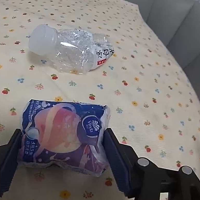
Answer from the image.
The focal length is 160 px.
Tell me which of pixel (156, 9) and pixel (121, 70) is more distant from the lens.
pixel (156, 9)
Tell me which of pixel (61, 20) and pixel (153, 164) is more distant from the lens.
pixel (61, 20)
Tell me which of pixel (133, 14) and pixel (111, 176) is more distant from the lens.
pixel (133, 14)
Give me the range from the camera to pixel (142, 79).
~8.7 inches
